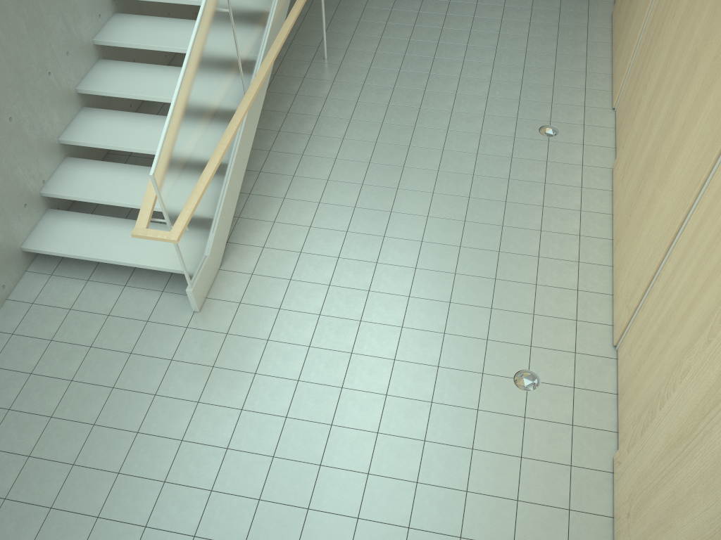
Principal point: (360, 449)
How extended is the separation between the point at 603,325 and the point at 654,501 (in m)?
1.89

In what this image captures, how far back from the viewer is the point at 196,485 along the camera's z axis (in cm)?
389

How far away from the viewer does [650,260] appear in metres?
3.89

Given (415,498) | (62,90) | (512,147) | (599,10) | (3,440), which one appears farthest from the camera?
(599,10)

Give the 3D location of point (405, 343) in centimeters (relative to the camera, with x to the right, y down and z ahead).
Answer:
(33, -79, 447)

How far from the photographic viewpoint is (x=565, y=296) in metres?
4.69

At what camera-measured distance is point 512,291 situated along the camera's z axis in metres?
4.72

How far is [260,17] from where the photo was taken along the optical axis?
16.1 ft

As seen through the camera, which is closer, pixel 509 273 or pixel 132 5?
pixel 509 273

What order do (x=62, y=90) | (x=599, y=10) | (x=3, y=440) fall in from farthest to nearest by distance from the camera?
(x=599, y=10) > (x=62, y=90) > (x=3, y=440)

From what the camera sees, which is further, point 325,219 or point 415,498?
point 325,219

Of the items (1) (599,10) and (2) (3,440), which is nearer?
(2) (3,440)

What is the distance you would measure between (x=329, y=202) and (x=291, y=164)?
67 cm

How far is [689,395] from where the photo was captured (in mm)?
2905

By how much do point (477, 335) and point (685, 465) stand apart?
6.65 ft

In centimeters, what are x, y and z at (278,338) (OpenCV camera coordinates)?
(-62, -83, 451)

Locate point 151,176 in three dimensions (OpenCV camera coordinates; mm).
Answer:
(-1287, -1678, 3686)

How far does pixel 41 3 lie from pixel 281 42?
1836 millimetres

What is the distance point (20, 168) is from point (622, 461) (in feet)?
16.2

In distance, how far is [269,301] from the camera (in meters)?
4.70

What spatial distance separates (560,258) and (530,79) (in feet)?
8.80

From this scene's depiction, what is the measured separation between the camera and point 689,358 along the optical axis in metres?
2.98

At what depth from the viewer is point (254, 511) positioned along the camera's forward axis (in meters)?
3.79
